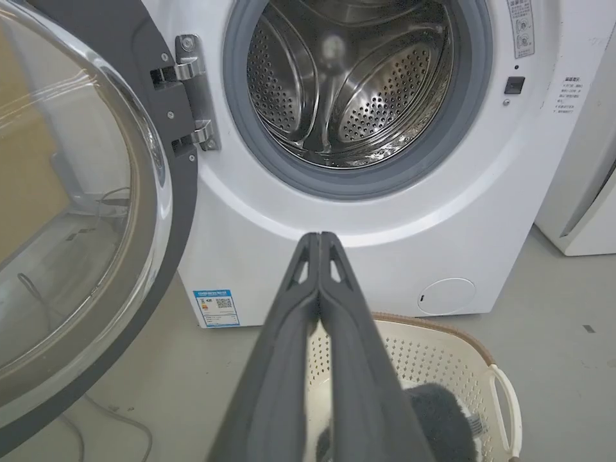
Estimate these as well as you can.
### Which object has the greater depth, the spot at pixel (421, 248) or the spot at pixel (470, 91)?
spot at pixel (421, 248)

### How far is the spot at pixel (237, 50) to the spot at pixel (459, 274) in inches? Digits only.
20.4

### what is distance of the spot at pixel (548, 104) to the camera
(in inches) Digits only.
15.1

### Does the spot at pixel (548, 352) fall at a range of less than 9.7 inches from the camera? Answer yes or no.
no

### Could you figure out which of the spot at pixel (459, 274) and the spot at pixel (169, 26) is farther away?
spot at pixel (459, 274)

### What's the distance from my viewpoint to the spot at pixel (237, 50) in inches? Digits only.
14.7

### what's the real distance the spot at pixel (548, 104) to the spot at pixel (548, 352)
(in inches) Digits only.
19.6

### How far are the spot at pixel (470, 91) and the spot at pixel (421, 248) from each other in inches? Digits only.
10.2

